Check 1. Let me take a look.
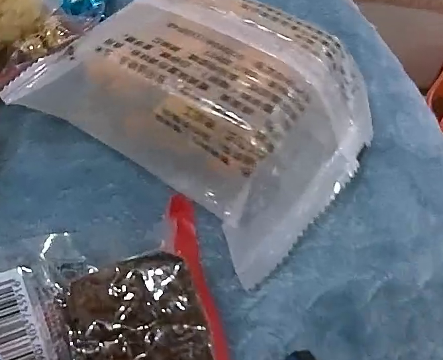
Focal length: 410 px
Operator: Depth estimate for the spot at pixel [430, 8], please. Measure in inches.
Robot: 35.9
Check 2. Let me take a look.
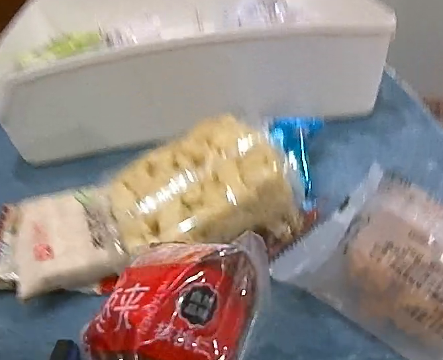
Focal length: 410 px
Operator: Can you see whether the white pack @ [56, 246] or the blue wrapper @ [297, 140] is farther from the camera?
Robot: blue wrapper
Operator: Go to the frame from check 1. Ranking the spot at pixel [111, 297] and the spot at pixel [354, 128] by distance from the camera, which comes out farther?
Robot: spot at pixel [354, 128]
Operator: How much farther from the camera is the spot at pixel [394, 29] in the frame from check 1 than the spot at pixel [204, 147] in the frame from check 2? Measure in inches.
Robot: 30.1
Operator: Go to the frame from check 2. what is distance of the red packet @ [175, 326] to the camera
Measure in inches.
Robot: 4.0
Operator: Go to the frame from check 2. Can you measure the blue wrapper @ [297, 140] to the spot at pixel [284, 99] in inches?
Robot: 1.9
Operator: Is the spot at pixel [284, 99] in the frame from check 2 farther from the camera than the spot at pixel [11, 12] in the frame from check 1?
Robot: yep
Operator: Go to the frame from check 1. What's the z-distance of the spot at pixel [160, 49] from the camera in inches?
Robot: 5.1
